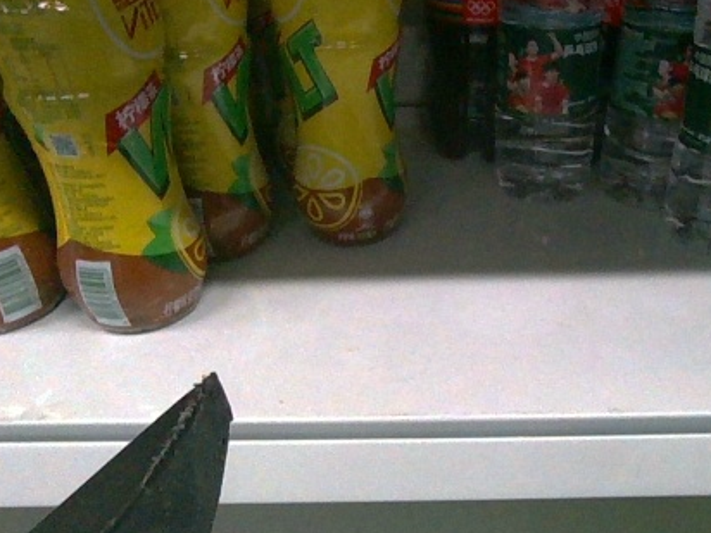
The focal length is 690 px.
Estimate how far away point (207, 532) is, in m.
0.093
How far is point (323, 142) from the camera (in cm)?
37.1
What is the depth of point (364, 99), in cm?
36.1
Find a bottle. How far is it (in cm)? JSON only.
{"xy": [69, 14], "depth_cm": 25.6}
